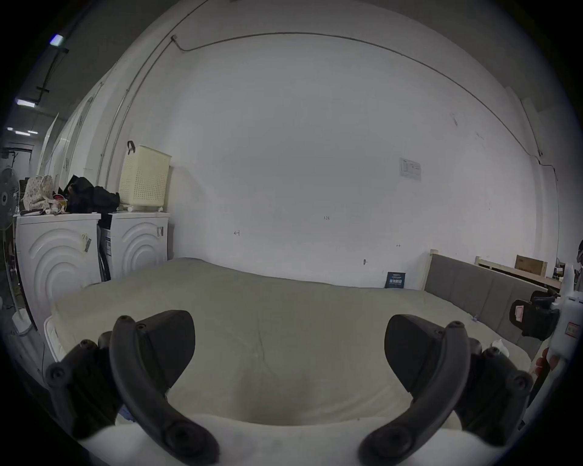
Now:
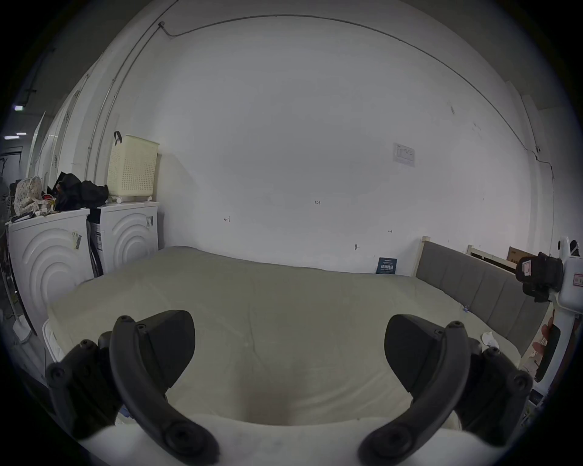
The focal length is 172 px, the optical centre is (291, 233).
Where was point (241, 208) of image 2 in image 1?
[251, 222]
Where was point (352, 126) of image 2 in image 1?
[360, 143]
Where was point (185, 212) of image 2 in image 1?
[195, 224]
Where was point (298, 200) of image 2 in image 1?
[307, 216]
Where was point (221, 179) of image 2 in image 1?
[232, 194]
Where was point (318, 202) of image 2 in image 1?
[327, 217]
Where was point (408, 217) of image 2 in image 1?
[415, 230]
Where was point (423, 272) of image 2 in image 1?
[432, 285]
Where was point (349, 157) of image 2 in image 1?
[357, 173]
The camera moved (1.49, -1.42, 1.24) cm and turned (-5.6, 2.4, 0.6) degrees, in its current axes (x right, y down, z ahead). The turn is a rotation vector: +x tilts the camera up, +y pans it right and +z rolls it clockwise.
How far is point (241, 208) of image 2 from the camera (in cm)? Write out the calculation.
Same point in image 1: (251, 222)
Lens distortion: small
Corrected for the turn = (251, 222) rotated by (5.6, -2.4, -0.6) degrees = (243, 205)
Parallax in y = 205 − 208 = -3 px, too small to triangulate
Estimated depth ≈ 120.8 cm
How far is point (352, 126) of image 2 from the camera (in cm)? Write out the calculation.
Same point in image 1: (360, 143)
Lens distortion: too large to triangulate
Estimated depth ≈ 108.8 cm
